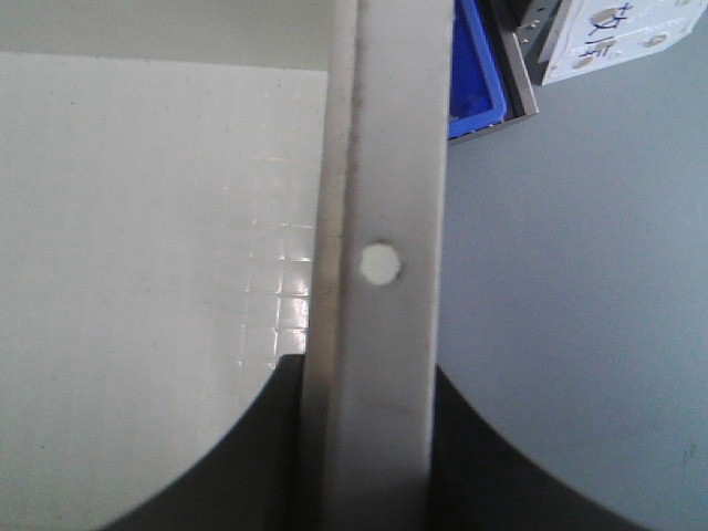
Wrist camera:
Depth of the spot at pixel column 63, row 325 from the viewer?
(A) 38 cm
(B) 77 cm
(A) 38 cm

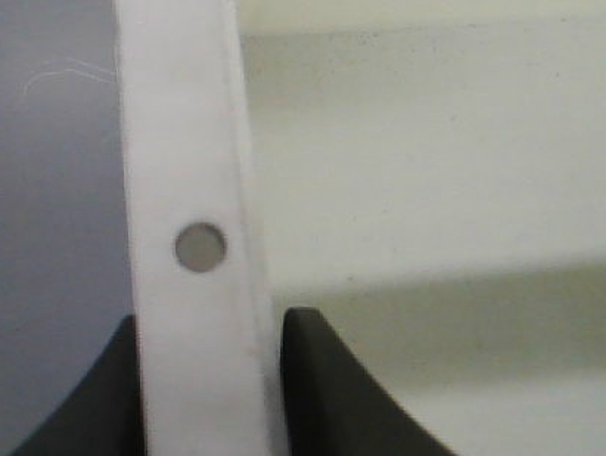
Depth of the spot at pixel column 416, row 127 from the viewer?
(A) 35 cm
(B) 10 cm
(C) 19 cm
(A) 35 cm

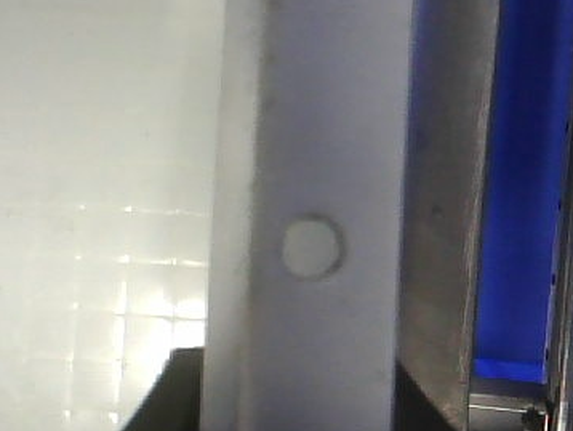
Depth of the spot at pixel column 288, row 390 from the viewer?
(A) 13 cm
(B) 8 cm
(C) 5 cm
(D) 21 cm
(B) 8 cm

